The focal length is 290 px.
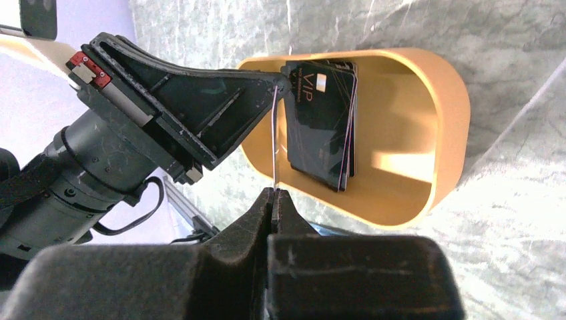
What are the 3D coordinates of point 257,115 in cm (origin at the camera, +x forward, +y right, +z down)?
(21.0, -2.2, -3.2)

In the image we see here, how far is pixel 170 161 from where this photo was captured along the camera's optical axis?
17.6 cm

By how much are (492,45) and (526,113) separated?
0.037 meters

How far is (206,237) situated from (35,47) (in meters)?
0.485

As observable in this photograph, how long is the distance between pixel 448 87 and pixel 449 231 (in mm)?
100

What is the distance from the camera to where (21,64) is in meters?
0.524

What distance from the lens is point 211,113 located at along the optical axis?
0.197 meters

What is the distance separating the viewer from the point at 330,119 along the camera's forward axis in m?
0.198

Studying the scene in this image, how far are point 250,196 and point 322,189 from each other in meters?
0.194

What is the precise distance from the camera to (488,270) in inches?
6.83

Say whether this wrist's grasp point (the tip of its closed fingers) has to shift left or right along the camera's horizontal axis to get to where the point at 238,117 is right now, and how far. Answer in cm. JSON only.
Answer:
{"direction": "left", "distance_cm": 2.9}

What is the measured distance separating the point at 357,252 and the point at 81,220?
0.210 metres

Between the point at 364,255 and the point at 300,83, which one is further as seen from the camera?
the point at 300,83

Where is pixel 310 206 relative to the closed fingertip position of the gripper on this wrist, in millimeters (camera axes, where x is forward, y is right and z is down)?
(147, 28, 30)

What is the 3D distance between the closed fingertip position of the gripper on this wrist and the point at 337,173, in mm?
71

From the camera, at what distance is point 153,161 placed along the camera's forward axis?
17.4cm

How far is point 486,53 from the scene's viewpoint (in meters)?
0.144

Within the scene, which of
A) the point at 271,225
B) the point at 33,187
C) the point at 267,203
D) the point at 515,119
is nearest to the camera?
the point at 271,225

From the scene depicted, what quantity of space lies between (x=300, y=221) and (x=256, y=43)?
0.779 feet

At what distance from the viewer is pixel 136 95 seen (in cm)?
16.5

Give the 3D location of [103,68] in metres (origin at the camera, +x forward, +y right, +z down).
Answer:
(0.156, -0.101, -0.049)

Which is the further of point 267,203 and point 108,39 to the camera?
point 108,39

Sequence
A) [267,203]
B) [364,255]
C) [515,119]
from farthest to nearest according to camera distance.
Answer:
1. [515,119]
2. [267,203]
3. [364,255]

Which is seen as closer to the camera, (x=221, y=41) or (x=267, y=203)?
(x=267, y=203)

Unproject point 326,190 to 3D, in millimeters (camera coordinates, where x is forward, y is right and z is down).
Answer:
(219, 29, 24)

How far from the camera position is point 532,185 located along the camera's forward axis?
0.144 m

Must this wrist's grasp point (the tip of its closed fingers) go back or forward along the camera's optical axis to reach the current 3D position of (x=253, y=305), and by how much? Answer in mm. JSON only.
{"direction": "back", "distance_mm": 88}
